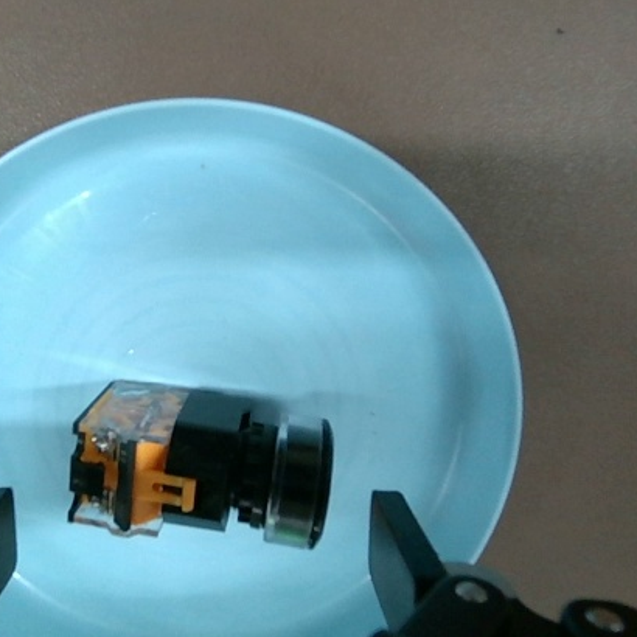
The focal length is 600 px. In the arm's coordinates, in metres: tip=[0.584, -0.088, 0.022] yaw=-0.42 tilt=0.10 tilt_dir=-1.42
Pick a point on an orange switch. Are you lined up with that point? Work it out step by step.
Orange switch: pixel (196, 463)
Spot straight below the gripper: (192, 523)
Offset right in the picture ≈ 0.002 m
Offset up in the picture ≈ 0.021 m
Picture right, in the arm's axes = (cos(yaw), sin(yaw)) = (cos(-0.42), sin(-0.42)) = (0.913, -0.408)
Picture up, in the arm's axes = (-sin(yaw), cos(yaw)) = (0.408, 0.913)
Move = offset right × picture right + offset up × picture up = 0.002 × (0.913, -0.408) + 0.021 × (0.408, 0.913) = (0.010, 0.018) m
Target = tip + move = (0.584, -0.088) + (0.010, 0.018) = (0.594, -0.070) m
Distance to move = √(0.010² + 0.018²) = 0.021 m
Lined up (within 0.02 m)? 0.021 ≥ 0.02, so no
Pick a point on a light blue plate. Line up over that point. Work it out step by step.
Light blue plate: pixel (196, 227)
Spot straight below the gripper: (192, 523)
Offset right in the picture ≈ 0.003 m
Offset up in the picture ≈ 0.079 m
Picture right, in the arm's axes = (cos(yaw), sin(yaw)) = (cos(-0.42), sin(-0.42)) = (0.913, -0.408)
Picture up, in the arm's axes = (-sin(yaw), cos(yaw)) = (0.408, 0.913)
Move = offset right × picture right + offset up × picture up = 0.003 × (0.913, -0.408) + 0.079 × (0.408, 0.913) = (0.035, 0.071) m
Target = tip + move = (0.584, -0.088) + (0.035, 0.071) = (0.619, -0.017) m
Distance to move = √(0.035² + 0.071²) = 0.079 m
Already lined up (within 0.02 m)? 0.079 ≥ 0.02, so no
